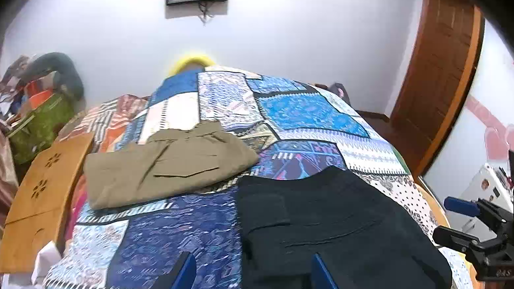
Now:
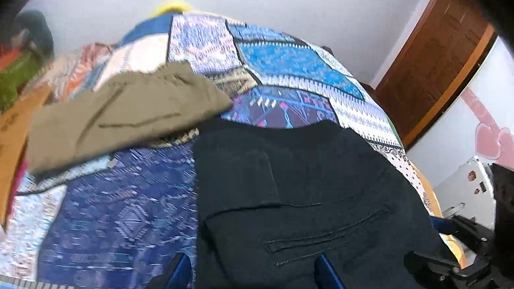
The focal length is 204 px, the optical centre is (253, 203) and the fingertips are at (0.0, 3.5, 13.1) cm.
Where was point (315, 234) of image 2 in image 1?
[319, 245]
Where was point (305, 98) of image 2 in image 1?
[316, 147]
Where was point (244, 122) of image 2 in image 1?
[269, 173]
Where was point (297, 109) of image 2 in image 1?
[310, 158]
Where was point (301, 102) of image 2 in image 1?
[312, 151]
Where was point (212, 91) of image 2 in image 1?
[243, 148]
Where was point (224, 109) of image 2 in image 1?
[253, 163]
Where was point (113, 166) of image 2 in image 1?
[169, 208]
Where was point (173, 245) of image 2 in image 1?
[223, 262]
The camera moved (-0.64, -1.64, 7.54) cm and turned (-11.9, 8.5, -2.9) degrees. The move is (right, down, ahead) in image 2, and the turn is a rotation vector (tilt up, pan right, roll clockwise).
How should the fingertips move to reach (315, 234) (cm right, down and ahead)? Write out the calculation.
In image 1: (319, 245)
Lens distortion: small
Corrected for the turn = (319, 245) rotated by (11.9, -8.5, 2.9) degrees = (285, 204)
Disparity in x = 285 − 315 = -30 px
Pixels from centre = 285 − 253 = 32 px
Depth = (focal length × move right − pixels from centre × move ahead) / disparity = (204 × (-0.64) − 32 × 7.54) / (-30) = (-130.56 − 241.28) / (-30) = -371.84 / (-30) = 12.4 cm
Right of the camera ≈ 3.9 cm
Down from the camera ≈ 2.0 cm
From the fingertips = (right, down, depth) − fingertips = (3.9, 2.0, 12.4) − (0.0, 3.5, 13.1) = (3.9, -1.5, -0.7) cm
Between the fingers? maybe
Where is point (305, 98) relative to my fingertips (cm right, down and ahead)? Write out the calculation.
In image 1: (316, 147)
Lens distortion: too large to triangulate
Depth ≈ 27.2 cm
Right of the camera ≈ 7.9 cm
Down from the camera ≈ -15.9 cm
From the fingertips = (right, down, depth) − fingertips = (7.9, -15.9, 27.2) − (0.0, 3.5, 13.1) = (7.9, -19.4, 14.1) cm
Between the fingers? no
